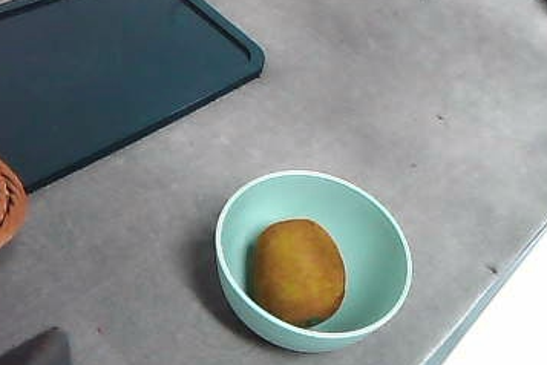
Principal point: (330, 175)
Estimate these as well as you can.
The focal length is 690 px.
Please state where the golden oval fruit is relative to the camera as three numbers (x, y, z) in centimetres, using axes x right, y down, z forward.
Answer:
[-1.9, 5.7, 41.0]
